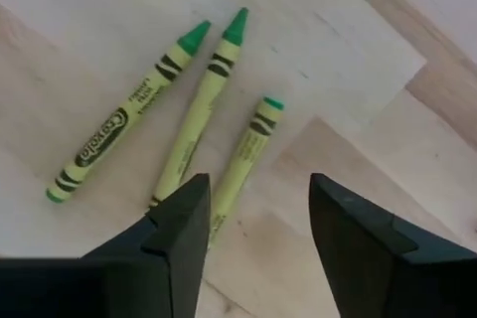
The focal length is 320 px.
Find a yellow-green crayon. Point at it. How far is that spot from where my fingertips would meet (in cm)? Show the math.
Where the fingertips would meet: at (266, 190), depth ≈ 10.9 cm
Yellow-green crayon: at (168, 69), depth ≈ 11.7 cm
Ahead = object depth − fingertip depth = 11.7 − 10.9 = 0.8 cm
Right of the fingertips ≈ -3.5 cm
Down from the fingertips ≈ -4.3 cm
Total distance = √(ahead² + right² + down²) = √(0.8² + (-3.5)² + (-4.3)²) = 5.6 cm
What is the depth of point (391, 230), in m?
0.07
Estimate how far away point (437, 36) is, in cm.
12.2
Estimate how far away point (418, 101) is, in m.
0.13
